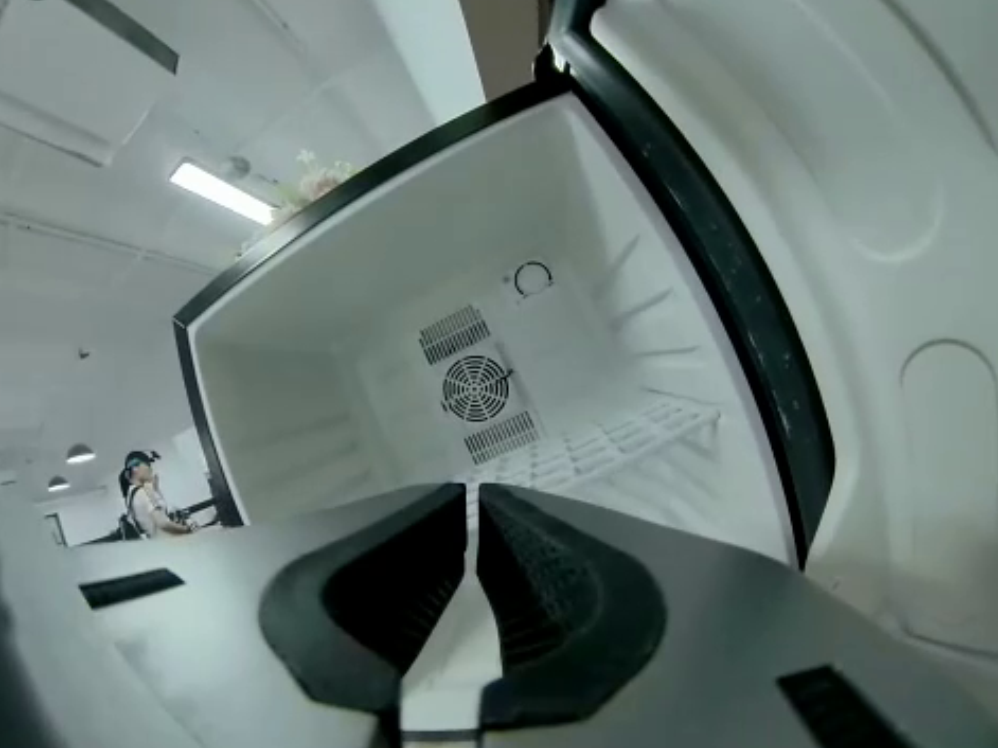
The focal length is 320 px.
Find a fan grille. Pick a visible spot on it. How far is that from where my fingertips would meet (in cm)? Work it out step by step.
Where the fingertips would meet: pixel (453, 483), depth ≈ 10.7 cm
Fan grille: pixel (477, 382), depth ≈ 38.6 cm
Ahead = object depth - fingertip depth = 38.6 - 10.7 = 27.9 cm
Right of the fingertips ≈ 1.3 cm
Down from the fingertips ≈ 0.7 cm
Straight-line distance = √(ahead² + right² + down²) = √(27.9² + 1.3² + 0.7²) = 27.9 cm
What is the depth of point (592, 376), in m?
0.36
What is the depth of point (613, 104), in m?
0.14
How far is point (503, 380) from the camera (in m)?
0.38
